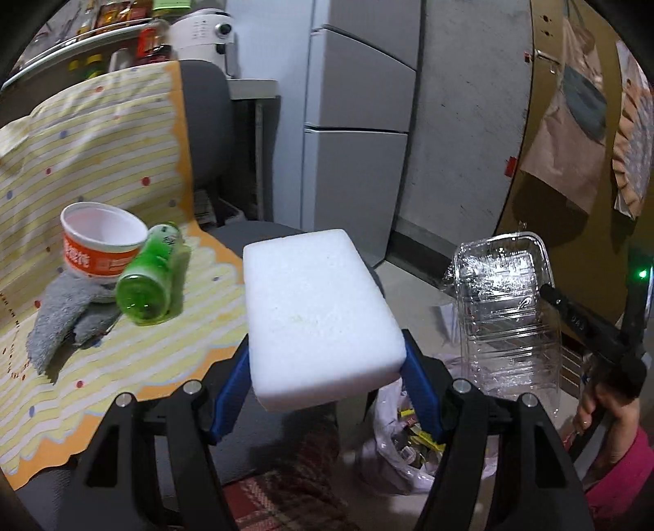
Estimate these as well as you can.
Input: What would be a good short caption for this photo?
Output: Gripper holding a white block
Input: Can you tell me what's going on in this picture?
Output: A gripper holds up a white block in a kitchen-like room, with a cluttered cloth-covered chair on the left and a person's hand holding a clear plastic container with another gripper on the right.
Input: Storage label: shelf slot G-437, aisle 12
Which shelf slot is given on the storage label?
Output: The label gives shelf slot G-437.
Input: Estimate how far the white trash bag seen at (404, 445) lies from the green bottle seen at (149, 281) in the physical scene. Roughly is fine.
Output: roughly 428 mm
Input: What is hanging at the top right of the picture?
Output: Aprons
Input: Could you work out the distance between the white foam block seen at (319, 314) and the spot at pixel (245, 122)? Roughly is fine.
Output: ~664 mm
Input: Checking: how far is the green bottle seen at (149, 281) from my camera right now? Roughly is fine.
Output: Its depth is about 216 mm.
